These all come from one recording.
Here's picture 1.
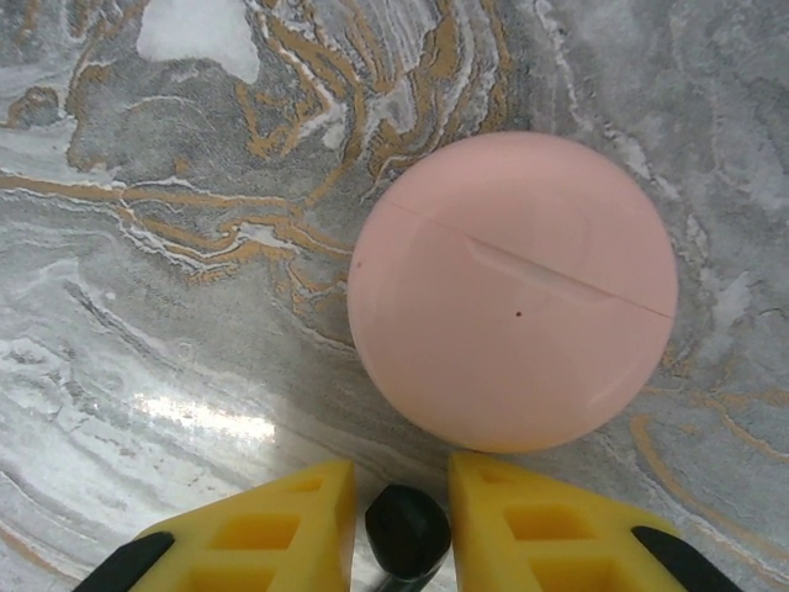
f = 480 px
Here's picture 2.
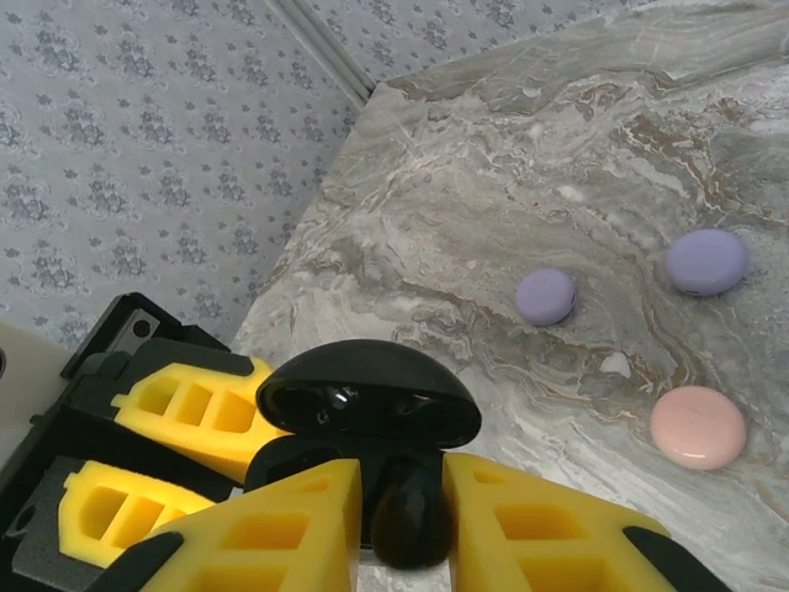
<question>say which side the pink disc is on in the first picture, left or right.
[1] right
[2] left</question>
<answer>1</answer>
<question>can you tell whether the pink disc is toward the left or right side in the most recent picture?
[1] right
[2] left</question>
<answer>1</answer>
